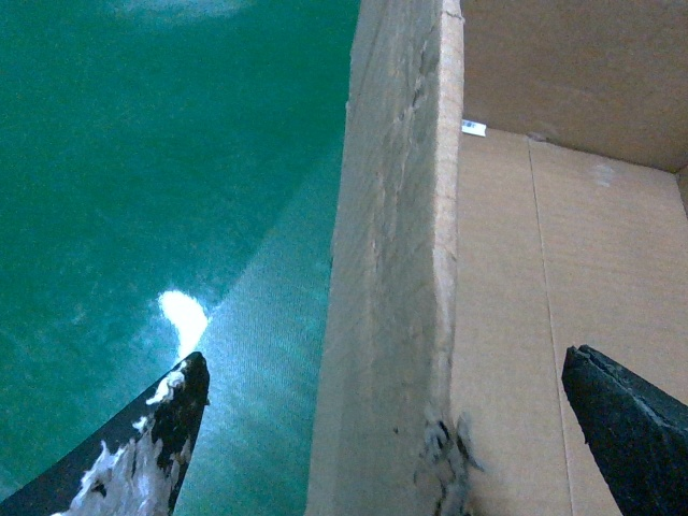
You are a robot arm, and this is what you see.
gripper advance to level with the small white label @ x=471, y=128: 283 millimeters
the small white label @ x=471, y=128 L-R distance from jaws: right 87 millimeters
